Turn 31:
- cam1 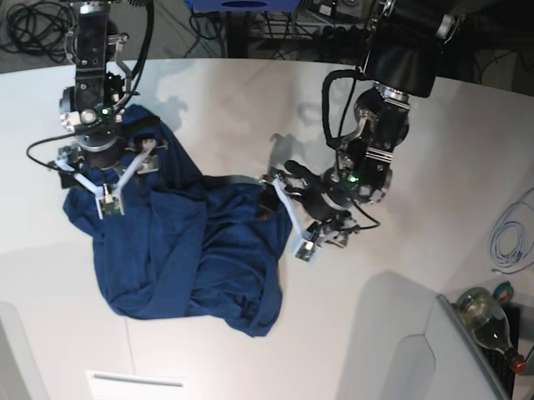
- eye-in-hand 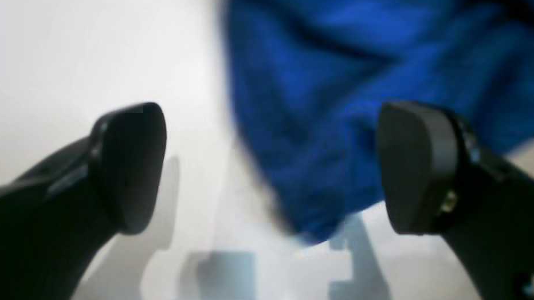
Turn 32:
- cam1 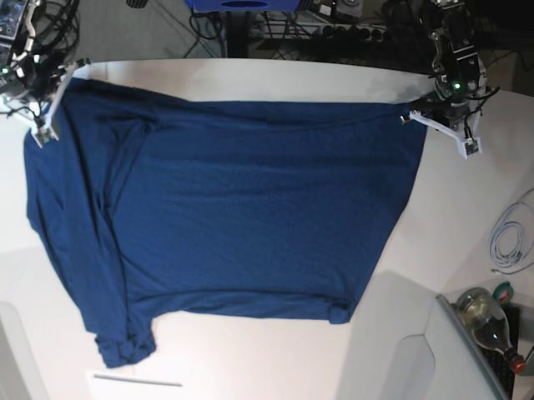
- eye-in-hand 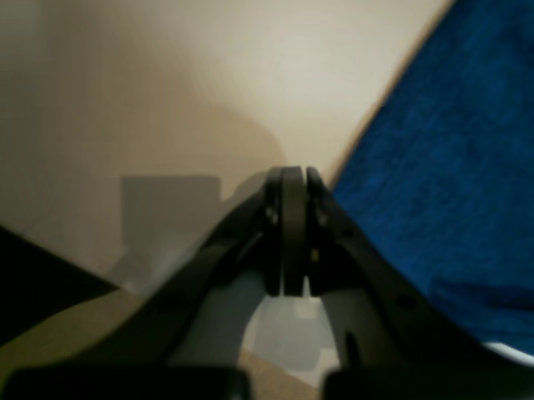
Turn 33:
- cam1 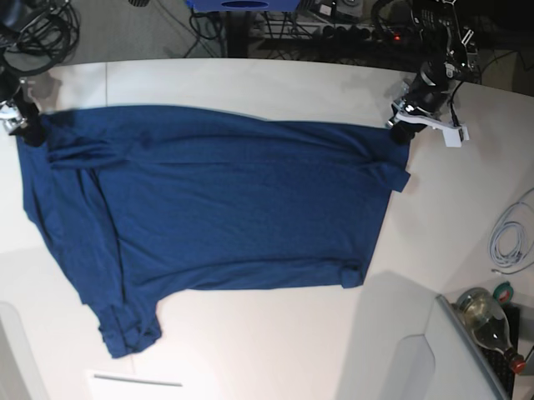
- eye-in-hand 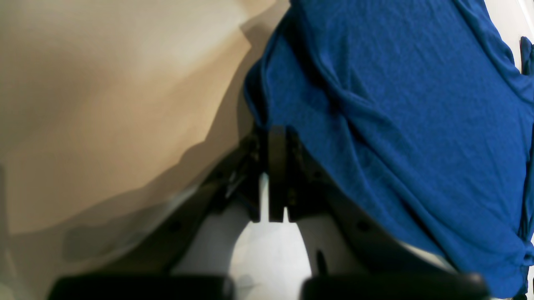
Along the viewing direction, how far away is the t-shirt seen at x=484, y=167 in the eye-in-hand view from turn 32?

Close to 0.111 metres.

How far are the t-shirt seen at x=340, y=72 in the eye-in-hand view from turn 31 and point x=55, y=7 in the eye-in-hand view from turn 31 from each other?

Best guess: 0.146 metres.

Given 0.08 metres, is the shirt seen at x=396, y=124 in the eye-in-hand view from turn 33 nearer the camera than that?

Nope

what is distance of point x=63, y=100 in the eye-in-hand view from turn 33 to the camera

0.090 metres, roughly.

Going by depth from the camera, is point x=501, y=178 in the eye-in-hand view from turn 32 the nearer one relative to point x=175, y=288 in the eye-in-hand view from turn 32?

Nope

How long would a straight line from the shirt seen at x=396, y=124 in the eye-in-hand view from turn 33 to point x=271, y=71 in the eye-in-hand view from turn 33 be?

Roughly 0.110 metres in a straight line.

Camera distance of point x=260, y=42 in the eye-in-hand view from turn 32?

Looks like 0.118 metres.

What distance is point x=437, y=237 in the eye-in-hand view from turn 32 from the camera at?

It's roughly 0.117 metres from the lens.

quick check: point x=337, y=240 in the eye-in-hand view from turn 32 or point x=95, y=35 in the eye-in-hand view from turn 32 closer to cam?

It looks like point x=337, y=240 in the eye-in-hand view from turn 32 is nearer.

